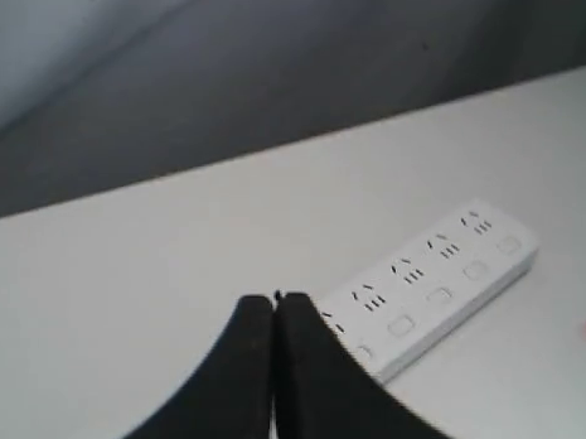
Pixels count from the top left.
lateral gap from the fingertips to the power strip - right 0.12 m
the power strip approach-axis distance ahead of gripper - 0.32 m
